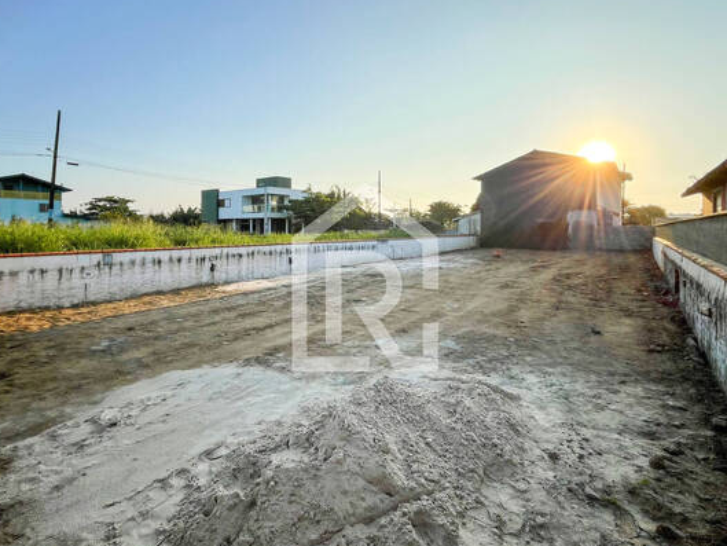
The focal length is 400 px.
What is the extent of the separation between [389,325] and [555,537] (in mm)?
5215

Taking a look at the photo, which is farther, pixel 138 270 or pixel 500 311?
pixel 138 270

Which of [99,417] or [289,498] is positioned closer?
[289,498]

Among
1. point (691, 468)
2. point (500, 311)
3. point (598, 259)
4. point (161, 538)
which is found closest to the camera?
point (161, 538)

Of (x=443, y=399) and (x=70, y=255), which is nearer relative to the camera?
(x=443, y=399)

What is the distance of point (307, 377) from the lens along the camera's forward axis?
487 centimetres

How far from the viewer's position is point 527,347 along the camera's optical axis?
239 inches

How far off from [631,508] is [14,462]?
4544 mm

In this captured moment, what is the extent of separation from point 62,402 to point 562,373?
18.8 ft

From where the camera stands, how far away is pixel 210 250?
12550 mm

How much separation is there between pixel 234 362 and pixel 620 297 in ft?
30.3

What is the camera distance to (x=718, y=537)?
2359mm

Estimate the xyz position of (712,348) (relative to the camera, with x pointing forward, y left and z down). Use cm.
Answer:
(494, -433, 94)

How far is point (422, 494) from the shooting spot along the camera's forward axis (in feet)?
8.46

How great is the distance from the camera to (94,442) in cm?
343

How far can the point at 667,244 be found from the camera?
13.4 metres

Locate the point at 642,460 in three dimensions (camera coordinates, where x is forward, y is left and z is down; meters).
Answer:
(3.12, -2.20, 1.48)

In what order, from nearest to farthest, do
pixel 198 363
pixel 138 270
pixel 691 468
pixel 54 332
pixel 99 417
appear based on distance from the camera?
pixel 691 468 < pixel 99 417 < pixel 198 363 < pixel 54 332 < pixel 138 270

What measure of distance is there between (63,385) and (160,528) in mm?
3235

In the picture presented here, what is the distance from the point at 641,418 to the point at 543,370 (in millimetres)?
1321

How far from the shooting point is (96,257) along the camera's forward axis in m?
9.61

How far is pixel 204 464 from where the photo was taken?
3.03 m

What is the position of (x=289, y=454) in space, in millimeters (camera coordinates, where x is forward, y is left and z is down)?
(2852, 532, 1306)
